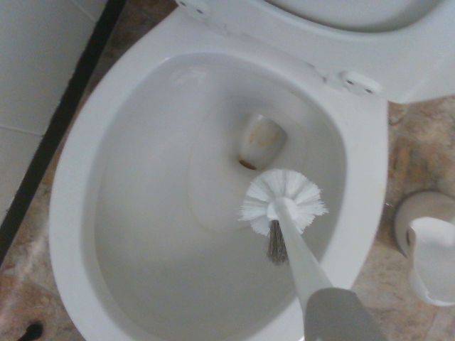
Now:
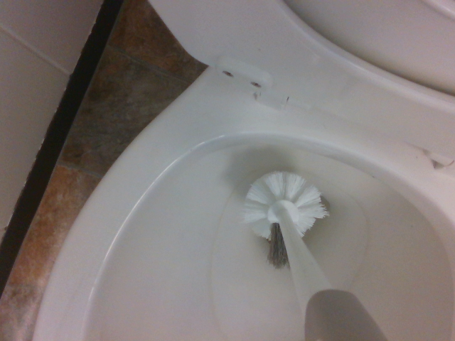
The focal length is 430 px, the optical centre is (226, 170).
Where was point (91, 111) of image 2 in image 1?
[111, 55]
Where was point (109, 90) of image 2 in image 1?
[126, 39]
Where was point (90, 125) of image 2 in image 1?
[110, 65]
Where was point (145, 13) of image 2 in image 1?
out of view
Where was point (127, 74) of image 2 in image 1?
[142, 27]
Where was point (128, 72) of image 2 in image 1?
[143, 26]
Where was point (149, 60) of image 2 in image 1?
[161, 17]
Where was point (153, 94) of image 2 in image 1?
hidden
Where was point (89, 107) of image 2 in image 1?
[110, 51]
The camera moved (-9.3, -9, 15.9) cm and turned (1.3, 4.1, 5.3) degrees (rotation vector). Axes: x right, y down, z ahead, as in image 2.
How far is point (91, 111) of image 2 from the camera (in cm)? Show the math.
Same point in image 1: (111, 55)
Lens distortion: small
Corrected for the turn = (111, 55) rotated by (-1.3, -4.1, -5.3) degrees = (68, 76)
Parallax in y = 76 − 111 = -35 px
Pixels from centre = 76 − 170 = -94 px
Depth = (focal length × move down − pixels from centre × move ahead) ÷ parallax = (430 × (-9) − (-94) × 15.9) ÷ (-35) = (-3870 − (-1494.6)) ÷ (-35) = -2375.4 ÷ (-35) = 67.9 cm
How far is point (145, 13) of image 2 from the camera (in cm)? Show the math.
Same point in image 1: out of view, so can't triangulate
Depth by eye ≈ 67.2 cm
